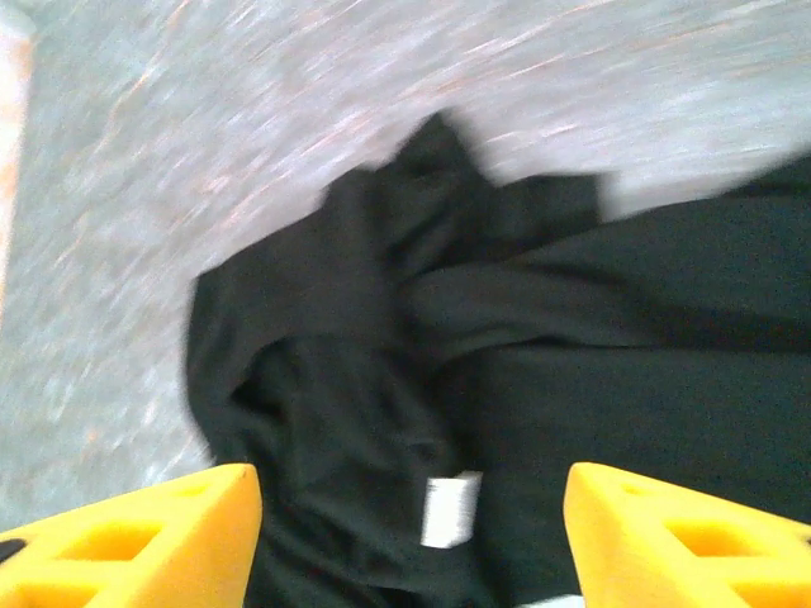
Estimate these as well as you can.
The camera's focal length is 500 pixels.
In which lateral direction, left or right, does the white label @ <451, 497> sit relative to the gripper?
right
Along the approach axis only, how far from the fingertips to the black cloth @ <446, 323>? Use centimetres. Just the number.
14.7
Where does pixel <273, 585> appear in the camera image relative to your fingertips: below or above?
below
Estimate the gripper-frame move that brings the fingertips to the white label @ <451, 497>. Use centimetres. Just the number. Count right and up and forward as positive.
[1.8, -10.9, 9.6]
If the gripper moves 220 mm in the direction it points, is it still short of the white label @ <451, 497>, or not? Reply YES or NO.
NO
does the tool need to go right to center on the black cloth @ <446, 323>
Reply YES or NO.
YES
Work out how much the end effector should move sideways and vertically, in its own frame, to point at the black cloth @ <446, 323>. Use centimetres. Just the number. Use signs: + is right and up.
[1.7, -4.6]
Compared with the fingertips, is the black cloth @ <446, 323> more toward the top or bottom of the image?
top
